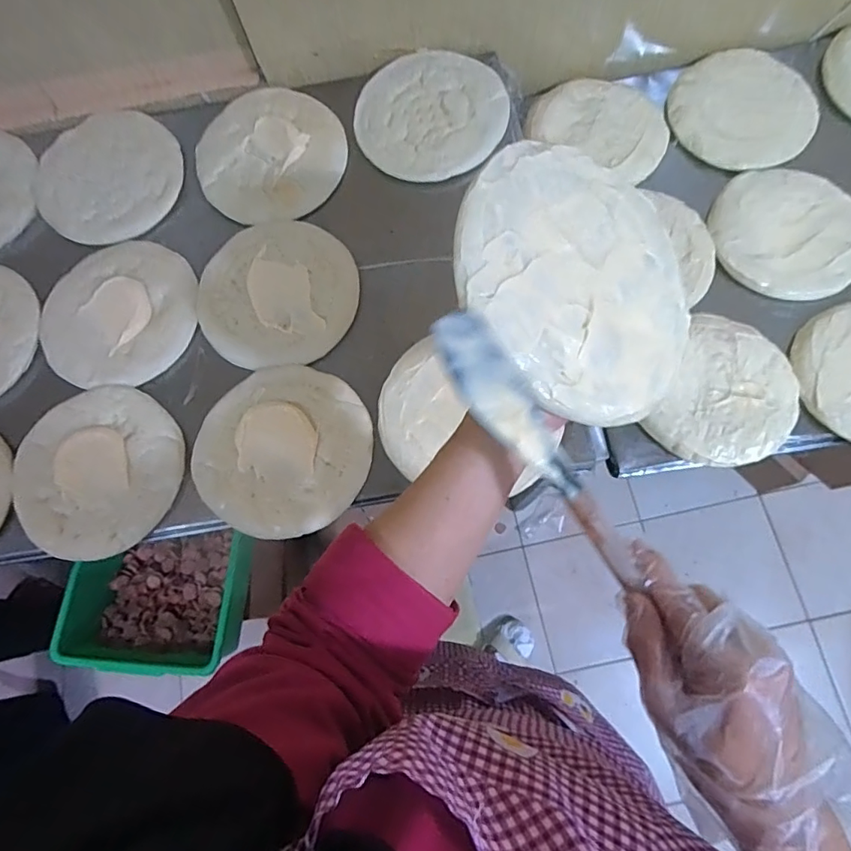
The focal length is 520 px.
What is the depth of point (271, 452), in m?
0.58
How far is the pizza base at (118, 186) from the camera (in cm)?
70.3
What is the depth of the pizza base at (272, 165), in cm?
70.1
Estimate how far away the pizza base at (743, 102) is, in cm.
77.1
